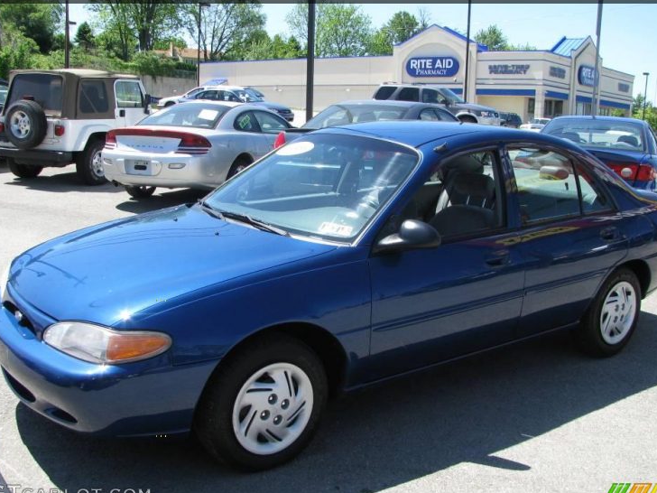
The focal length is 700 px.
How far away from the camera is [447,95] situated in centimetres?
2361

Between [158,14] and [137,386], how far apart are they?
7936cm

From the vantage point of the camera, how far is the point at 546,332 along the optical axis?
14.7ft

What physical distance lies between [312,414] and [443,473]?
689 millimetres

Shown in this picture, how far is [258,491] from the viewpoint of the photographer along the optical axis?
310cm

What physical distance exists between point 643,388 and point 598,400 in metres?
0.42

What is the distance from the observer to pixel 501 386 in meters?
4.40

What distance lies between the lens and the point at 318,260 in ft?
11.0

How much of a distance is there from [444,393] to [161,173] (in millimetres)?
6153

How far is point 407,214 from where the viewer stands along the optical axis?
3734 millimetres

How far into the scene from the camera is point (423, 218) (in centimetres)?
386

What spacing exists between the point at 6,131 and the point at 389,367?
10.1 metres

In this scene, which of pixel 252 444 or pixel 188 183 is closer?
pixel 252 444

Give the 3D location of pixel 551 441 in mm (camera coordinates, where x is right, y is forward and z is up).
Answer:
(1196, 3695, -1041)

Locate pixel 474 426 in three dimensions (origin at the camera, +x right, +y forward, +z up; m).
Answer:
(0.81, 3.83, -1.00)

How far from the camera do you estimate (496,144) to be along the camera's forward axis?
4265 millimetres

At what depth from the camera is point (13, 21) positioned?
252 feet

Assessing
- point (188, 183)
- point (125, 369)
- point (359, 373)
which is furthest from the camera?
point (188, 183)

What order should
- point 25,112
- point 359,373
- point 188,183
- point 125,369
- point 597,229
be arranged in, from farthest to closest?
1. point 25,112
2. point 188,183
3. point 597,229
4. point 359,373
5. point 125,369

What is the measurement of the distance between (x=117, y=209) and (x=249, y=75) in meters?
52.0

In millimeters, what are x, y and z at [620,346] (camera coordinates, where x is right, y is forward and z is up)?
(2107, 4983, -720)

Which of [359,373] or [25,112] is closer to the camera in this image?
[359,373]
